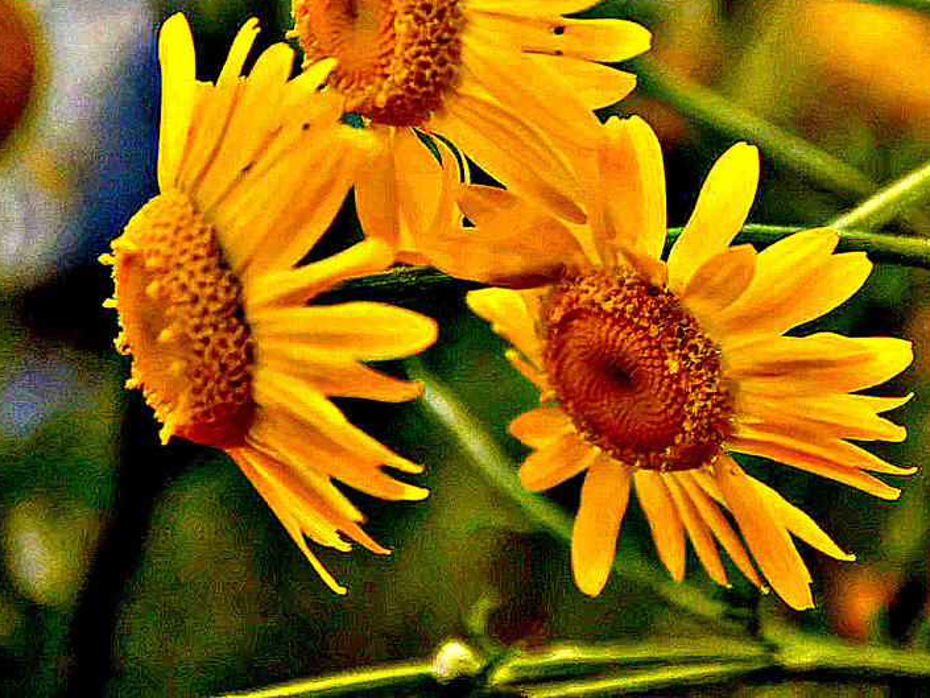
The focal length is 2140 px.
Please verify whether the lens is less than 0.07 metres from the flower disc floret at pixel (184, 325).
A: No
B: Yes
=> A
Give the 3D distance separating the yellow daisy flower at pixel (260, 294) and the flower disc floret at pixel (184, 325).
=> 0.006 metres.
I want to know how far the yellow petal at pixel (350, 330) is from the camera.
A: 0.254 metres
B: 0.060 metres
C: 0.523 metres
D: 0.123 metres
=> D
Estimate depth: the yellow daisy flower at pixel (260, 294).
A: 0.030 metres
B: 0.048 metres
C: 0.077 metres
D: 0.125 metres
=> D
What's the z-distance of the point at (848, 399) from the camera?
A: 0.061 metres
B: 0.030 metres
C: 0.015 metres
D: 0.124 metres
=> D
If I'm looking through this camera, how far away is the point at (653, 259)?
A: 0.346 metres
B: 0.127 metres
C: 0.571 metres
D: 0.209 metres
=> B
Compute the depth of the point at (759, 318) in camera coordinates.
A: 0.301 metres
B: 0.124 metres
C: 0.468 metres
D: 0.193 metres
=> B
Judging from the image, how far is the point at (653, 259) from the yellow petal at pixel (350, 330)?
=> 0.018 metres.
